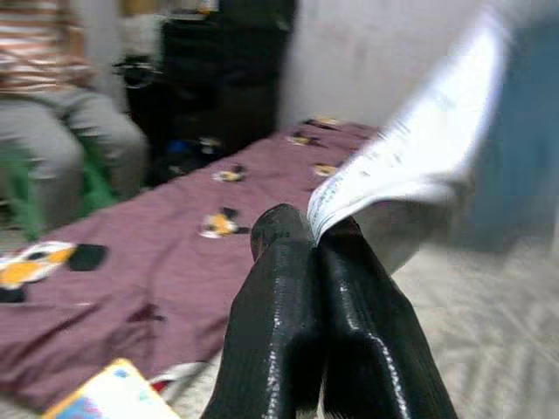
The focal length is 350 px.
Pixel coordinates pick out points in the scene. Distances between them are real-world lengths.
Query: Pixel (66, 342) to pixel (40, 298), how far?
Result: 17.5 cm
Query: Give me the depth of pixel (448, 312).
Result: 62.8 cm
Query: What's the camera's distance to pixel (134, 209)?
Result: 92.4 cm
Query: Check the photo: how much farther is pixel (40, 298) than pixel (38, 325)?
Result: 10.7 cm
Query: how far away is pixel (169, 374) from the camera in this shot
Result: 50.5 cm
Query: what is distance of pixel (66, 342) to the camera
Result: 50.9 cm
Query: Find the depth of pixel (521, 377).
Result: 51.8 cm
